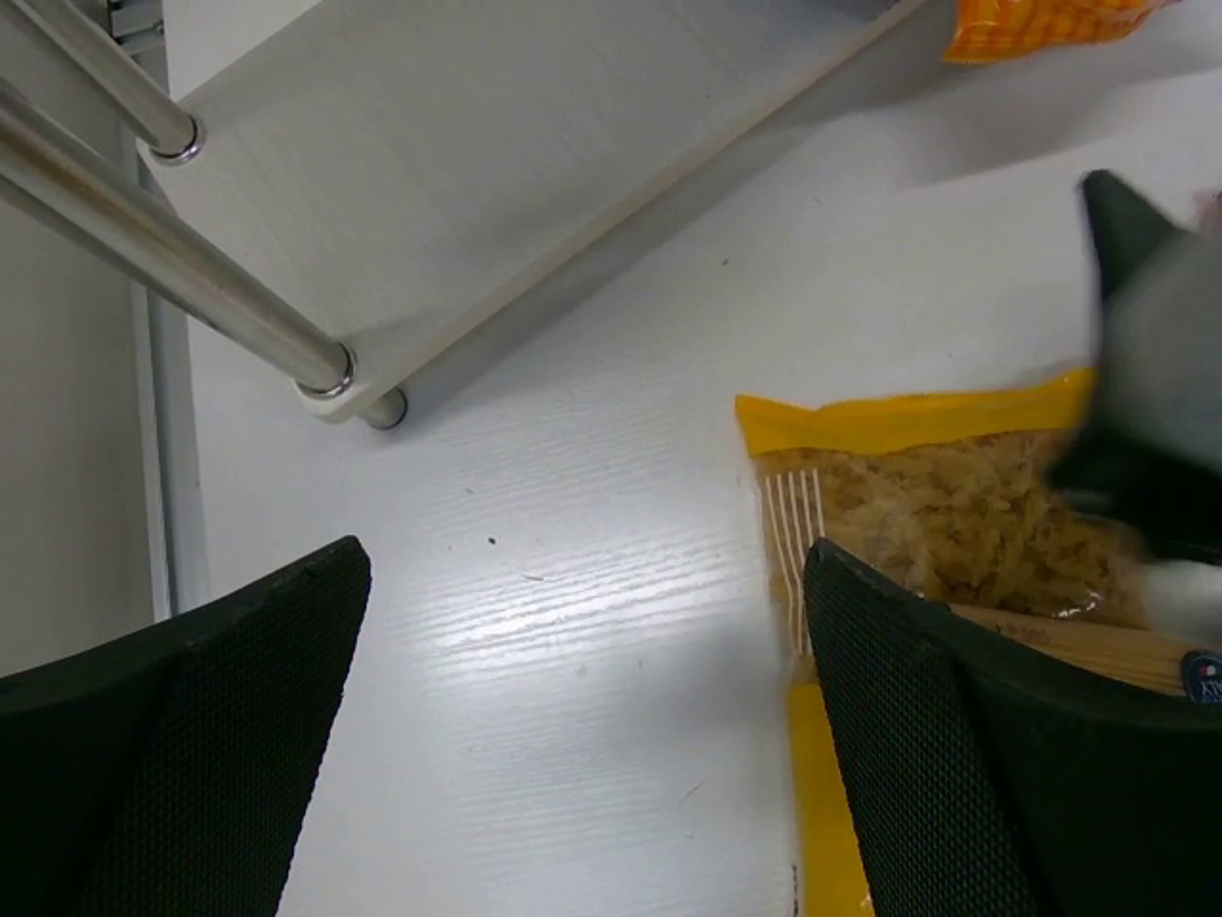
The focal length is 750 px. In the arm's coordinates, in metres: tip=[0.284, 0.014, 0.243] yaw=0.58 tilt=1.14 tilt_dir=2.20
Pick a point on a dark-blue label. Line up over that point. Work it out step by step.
Dark-blue label: at (1203, 667)
Going straight down, the gripper lands at: (650, 616)
Error right in the image ≈ 0.225 m
Error up in the image ≈ -0.022 m
Image right, in the arm's axes = (cos(yaw), sin(yaw)) = (cos(0.58), sin(0.58)) = (0.836, 0.548)
Image up, in the arm's axes = (-sin(yaw), cos(yaw)) = (-0.548, 0.836)
Move = error right × image right + error up × image up = 0.225 × (0.836, 0.548) + (-0.022) × (-0.548, 0.836) = (0.200, 0.105) m
Goal = tip + move = (0.284, 0.014) + (0.200, 0.105) = (0.484, 0.119) m
Length of the move = √(0.200² + 0.105²) = 0.226 m
Lined up before moving (within 0.02 m)? 0.226 ≥ 0.02, so no
